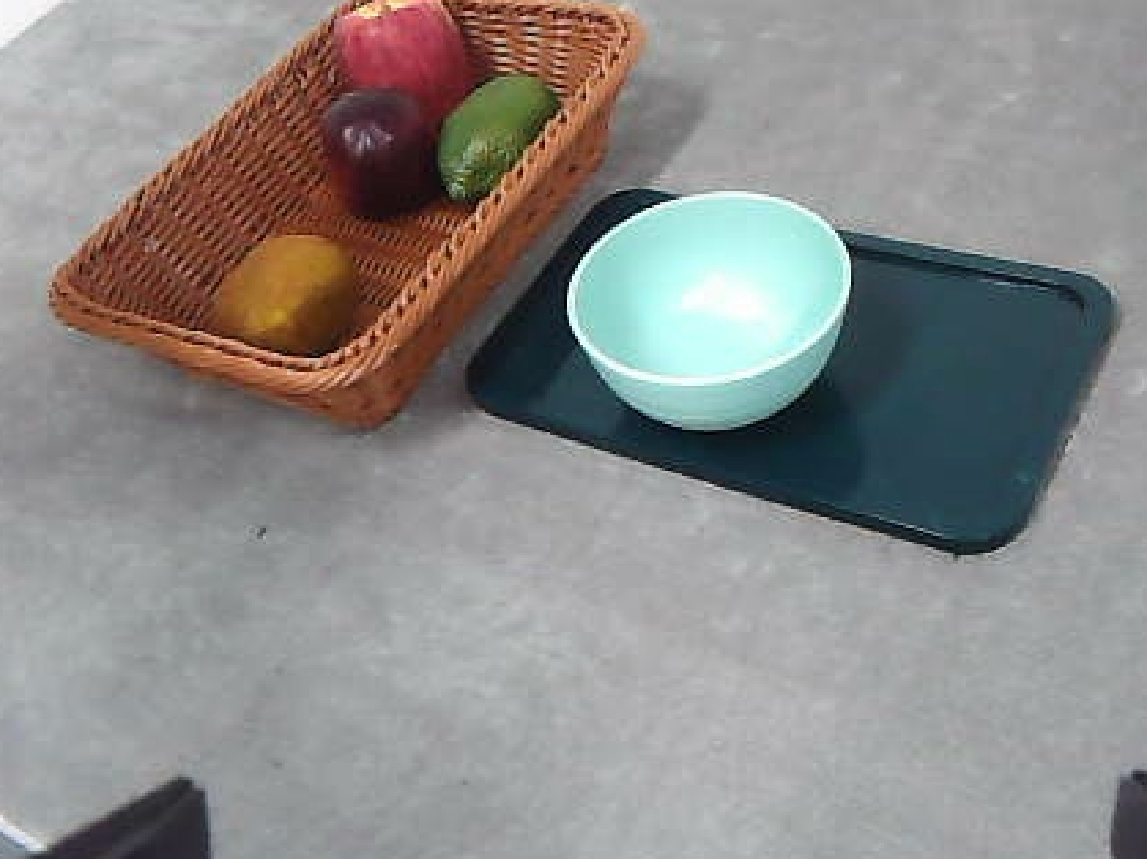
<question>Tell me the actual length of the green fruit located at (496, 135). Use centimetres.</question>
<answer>7.5 cm</answer>
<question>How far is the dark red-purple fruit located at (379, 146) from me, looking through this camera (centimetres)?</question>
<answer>62.2 cm</answer>
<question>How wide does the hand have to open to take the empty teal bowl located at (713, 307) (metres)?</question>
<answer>0.120 m</answer>
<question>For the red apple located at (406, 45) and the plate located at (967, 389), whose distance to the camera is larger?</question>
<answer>the red apple</answer>
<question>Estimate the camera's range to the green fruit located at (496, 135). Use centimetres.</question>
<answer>61.7 cm</answer>
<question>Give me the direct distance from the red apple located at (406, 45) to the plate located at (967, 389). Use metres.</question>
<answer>0.349 m</answer>
